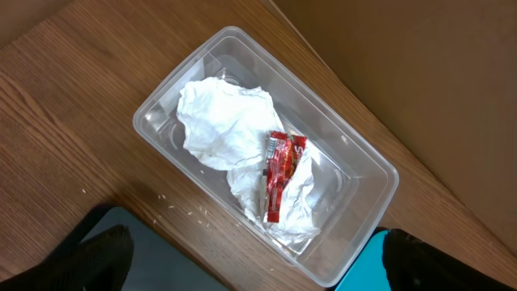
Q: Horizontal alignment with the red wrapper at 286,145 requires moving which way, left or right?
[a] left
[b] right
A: b
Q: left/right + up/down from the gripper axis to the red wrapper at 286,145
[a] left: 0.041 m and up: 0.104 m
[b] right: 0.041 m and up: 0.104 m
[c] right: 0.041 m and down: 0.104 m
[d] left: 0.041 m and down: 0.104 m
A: c
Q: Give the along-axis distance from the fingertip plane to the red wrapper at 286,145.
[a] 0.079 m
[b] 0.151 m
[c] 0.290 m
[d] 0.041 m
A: c
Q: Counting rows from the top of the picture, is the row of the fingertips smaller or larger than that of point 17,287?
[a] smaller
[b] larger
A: a
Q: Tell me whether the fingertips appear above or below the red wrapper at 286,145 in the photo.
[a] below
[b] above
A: a
